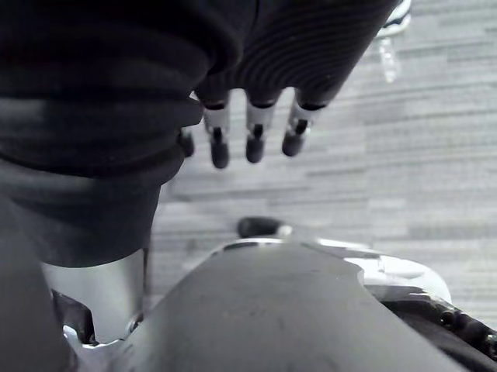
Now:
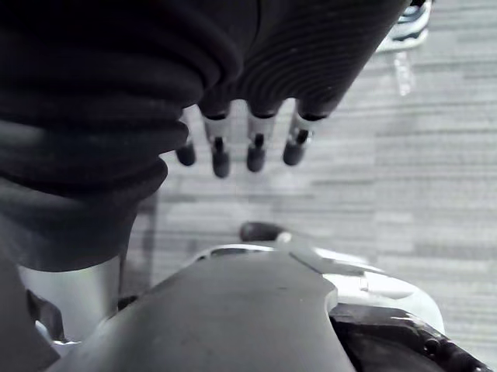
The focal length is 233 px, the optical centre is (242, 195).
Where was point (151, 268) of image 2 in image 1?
[152, 270]
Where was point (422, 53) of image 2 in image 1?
[407, 39]
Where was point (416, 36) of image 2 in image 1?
[399, 22]
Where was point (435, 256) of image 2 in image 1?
[429, 238]
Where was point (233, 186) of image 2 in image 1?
[229, 183]
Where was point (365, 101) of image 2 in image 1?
[353, 90]
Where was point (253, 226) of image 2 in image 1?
[251, 222]
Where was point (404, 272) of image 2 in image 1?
[400, 255]
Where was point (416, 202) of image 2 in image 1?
[408, 187]
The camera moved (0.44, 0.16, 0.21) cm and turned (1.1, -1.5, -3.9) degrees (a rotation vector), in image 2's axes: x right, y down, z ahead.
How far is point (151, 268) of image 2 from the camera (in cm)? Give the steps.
In image 1: (152, 270)
Lens distortion: small
With the camera's turn undone = (152, 270) rotated by (-1.1, 1.5, 3.9) degrees = (153, 268)
Parallax in x = 153 − 151 = 2 px, too small to triangulate
Depth ≈ 59.8 cm
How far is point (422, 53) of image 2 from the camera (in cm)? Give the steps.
In image 1: (407, 39)
Lens distortion: small
With the camera's turn undone = (407, 39) rotated by (-1.1, 1.5, 3.9) degrees = (424, 54)
Parallax in x = 424 − 422 = 2 px, too small to triangulate
Depth ≈ 52.6 cm
